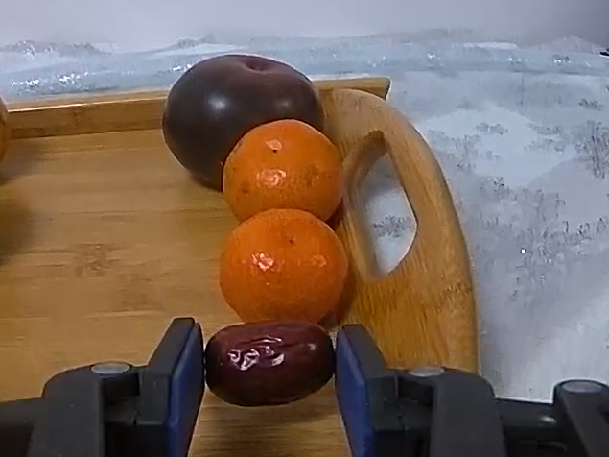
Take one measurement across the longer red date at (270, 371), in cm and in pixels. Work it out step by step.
True span ≈ 1.7 cm
Edges: (267, 322), (273, 405)
Apparent span = sqrt((273 - 267)^2 + (405 - 322)^2) = 83 px
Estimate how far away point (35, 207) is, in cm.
28.5
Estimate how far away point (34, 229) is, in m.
0.269
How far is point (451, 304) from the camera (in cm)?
16.9
